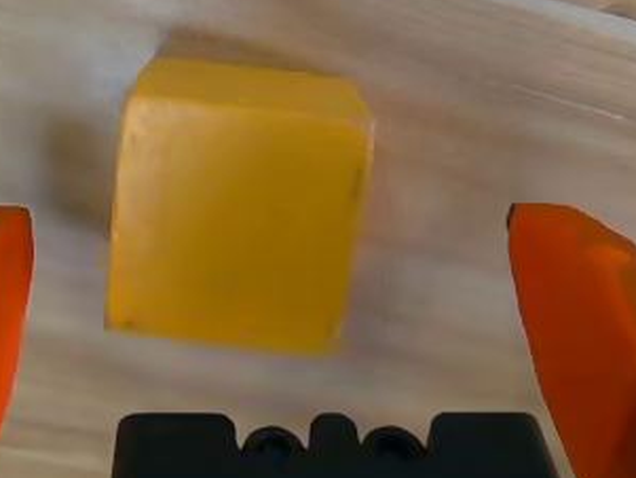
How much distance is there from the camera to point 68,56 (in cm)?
15.4

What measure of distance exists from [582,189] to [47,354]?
11.7 centimetres

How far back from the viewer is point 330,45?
0.517 feet

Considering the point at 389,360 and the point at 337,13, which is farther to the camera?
the point at 389,360

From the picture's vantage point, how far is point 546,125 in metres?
0.167

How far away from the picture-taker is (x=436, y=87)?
0.162 meters

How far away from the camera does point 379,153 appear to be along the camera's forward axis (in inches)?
6.53

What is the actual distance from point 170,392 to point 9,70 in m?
0.076

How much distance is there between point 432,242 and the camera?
0.174m

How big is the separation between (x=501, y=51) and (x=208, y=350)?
0.086 meters

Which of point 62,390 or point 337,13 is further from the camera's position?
point 62,390

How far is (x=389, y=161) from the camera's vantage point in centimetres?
16.7

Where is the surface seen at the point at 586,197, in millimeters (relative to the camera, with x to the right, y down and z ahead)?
(54, -9, 173)

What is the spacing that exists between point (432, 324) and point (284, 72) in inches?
2.52

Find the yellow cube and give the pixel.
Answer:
(235,201)

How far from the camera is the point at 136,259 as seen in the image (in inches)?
4.98

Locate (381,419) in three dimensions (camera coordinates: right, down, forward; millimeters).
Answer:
(14, 40, 188)
